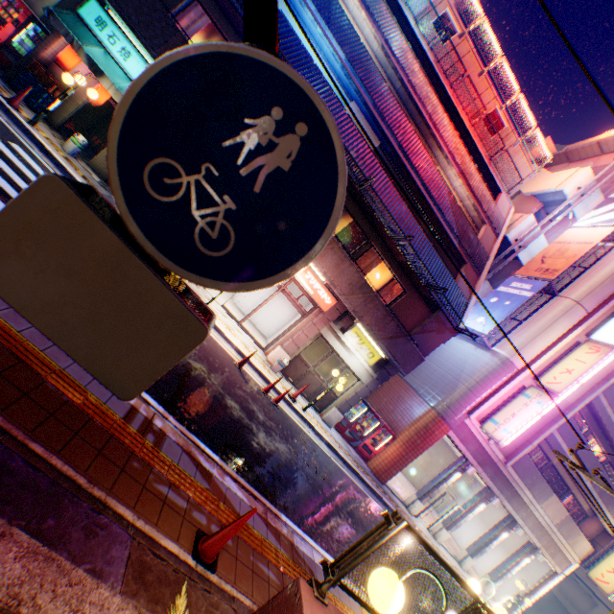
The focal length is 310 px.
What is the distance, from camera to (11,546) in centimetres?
225

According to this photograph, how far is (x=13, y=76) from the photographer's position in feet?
33.6

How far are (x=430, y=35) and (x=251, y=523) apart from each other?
22.9 metres

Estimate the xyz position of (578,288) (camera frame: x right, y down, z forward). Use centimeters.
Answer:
(1411, -97, 1592)

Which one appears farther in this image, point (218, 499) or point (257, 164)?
point (218, 499)

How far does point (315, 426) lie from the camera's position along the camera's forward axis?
1262 cm

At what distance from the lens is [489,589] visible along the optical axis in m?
18.7

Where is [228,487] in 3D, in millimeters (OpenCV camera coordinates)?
(-1330, 3076, 5223)

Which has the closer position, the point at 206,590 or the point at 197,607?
the point at 197,607

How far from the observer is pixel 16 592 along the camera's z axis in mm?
2113

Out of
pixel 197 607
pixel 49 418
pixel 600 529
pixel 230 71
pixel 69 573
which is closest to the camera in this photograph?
pixel 230 71

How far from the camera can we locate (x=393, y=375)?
2020 cm

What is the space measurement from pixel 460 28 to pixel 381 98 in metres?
9.72

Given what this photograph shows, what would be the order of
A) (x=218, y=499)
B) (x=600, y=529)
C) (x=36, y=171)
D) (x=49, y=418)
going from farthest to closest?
1. (x=600, y=529)
2. (x=36, y=171)
3. (x=218, y=499)
4. (x=49, y=418)

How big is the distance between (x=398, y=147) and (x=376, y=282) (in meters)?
6.06

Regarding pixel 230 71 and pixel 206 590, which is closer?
pixel 230 71

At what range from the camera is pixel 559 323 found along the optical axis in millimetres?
15516

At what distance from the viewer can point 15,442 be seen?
9.73ft

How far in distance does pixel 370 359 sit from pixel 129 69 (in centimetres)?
1442

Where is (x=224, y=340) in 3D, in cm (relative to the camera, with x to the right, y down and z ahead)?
(-302, 120, 1117)

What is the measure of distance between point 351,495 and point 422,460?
17.1m

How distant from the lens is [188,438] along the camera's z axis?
5570 millimetres

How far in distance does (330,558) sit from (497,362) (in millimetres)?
13176
